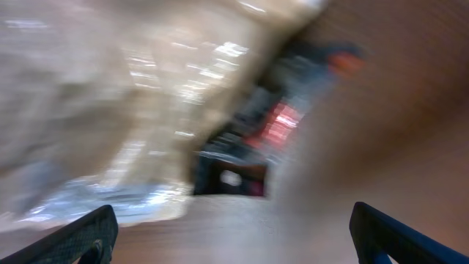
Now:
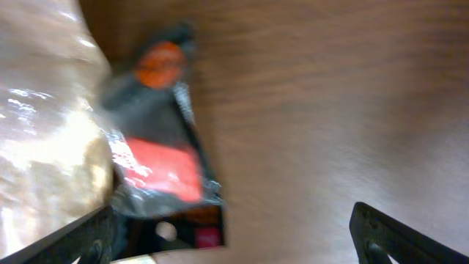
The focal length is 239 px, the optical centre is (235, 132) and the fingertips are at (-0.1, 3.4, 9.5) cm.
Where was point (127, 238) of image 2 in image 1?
[209, 178]
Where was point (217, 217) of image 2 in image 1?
[262, 175]
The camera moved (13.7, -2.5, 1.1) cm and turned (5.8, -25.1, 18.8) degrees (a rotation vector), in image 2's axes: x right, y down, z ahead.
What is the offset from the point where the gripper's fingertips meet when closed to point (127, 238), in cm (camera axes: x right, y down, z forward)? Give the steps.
Match in image 1: (209, 178)
Lens distortion: small
Without the rotation = (209, 178) rotated by (-5.8, 25.1, -18.8) degrees = (338, 196)
Parallax in x = 338 - 127 = 211 px
Pixels from centre = 338 - 235 = 103 px
Depth = (focal length · move right - pixels from centre · move ahead) / parallax = (239 · 13.7 - 103 · 1.1) / 211 = (3274.3 - 113.3) / 211 = 3161 / 211 = 15.0 cm
Right of the camera ≈ -6.9 cm
Down from the camera ≈ 6.8 cm
From the fingertips = (right, down, depth) - fingertips = (-6.9, 6.8, 15.0) - (-0.1, 3.4, 9.5) = (-6.8, 3.4, 5.5) cm
Would closing now pinch that exact spot? no
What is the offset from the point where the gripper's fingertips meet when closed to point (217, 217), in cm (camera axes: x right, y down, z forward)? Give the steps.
Match in image 1: (262, 175)
Lens distortion: small
Without the rotation = (262, 175) rotated by (-5.8, 25.1, -18.8) degrees = (403, 178)
Parallax in x = 403 - 217 = 186 px
Pixels from centre = 403 - 235 = 168 px
Depth = (focal length · move right - pixels from centre · move ahead) / parallax = (239 · 13.7 - 168 · 1.1) / 186 = (3274.3 - 184.8) / 186 = 3089.5 / 186 = 16.6 cm
Right of the camera = (x - centre x) · depth / focal length = (217 - 235) · 16.6 / 239 = -1.3 cm
Down from the camera = (y - centre y) · depth / focal length = (217 - 132) · 16.6 / 239 = 5.9 cm
From the fingertips = (right, down, depth) - fingertips = (-1.3, 5.9, 16.6) - (-0.1, 3.4, 9.5) = (-1.2, 2.5, 7.1) cm
Would closing now pinch that exact spot? no
